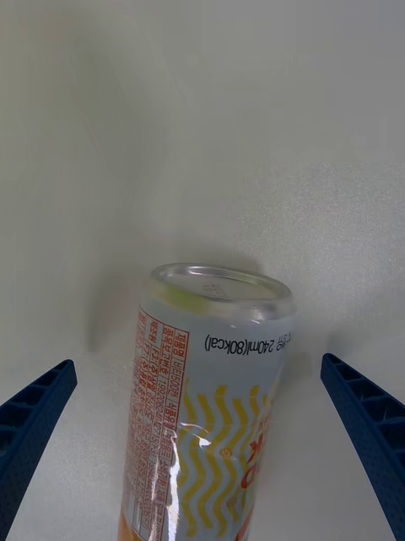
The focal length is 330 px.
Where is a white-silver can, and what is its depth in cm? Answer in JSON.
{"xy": [211, 407], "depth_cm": 9.5}
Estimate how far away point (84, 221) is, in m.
0.137
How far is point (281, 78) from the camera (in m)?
0.122
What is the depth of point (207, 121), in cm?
12.6
